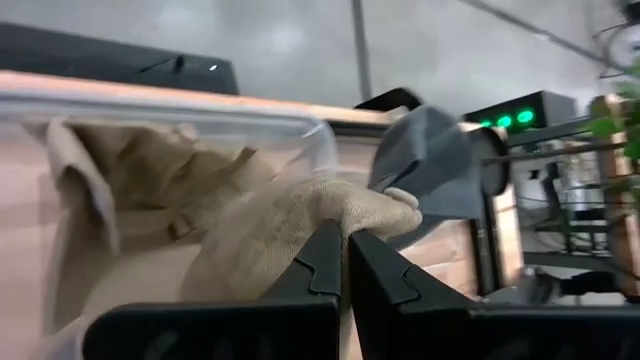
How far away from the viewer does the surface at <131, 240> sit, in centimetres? 28.9cm
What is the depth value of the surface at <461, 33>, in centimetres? 223.3cm
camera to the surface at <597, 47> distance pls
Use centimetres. 356.2cm
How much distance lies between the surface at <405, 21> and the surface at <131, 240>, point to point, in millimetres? 2028mm
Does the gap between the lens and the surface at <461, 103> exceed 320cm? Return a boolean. false
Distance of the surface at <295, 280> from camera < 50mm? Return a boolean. false
